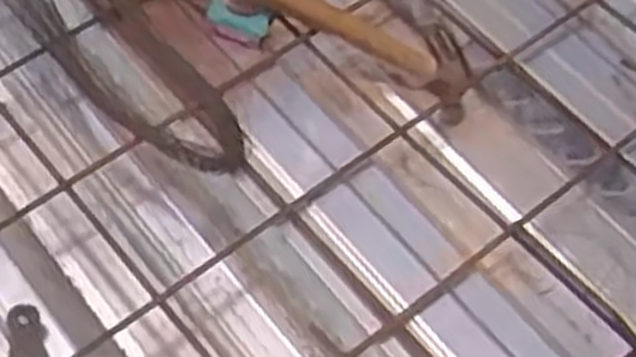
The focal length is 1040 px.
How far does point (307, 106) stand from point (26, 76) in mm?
306

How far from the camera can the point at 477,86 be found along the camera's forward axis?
1.144 m

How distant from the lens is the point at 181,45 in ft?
3.515

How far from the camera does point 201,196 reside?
1045 mm

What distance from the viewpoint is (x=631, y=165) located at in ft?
3.489

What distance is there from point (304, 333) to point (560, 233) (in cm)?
29.9

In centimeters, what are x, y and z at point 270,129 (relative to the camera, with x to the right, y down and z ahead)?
(-4.7, -4.9, 103.5)

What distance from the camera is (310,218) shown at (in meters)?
1.003

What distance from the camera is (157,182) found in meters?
1.060

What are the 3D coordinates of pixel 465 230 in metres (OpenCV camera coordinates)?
(0.151, 0.053, 1.087)

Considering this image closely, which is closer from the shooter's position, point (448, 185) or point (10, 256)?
point (10, 256)

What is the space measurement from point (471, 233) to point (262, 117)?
9.65 inches

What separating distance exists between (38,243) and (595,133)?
576 mm

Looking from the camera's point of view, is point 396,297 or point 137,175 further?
point 137,175

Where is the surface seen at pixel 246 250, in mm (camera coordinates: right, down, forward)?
(-71, 71, 1033)

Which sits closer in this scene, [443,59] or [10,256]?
[10,256]

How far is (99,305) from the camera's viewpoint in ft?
3.268

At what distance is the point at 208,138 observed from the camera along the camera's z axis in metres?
1.027

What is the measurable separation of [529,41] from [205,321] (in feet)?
1.533

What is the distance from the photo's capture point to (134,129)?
3.360ft

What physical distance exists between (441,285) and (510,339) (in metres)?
0.076
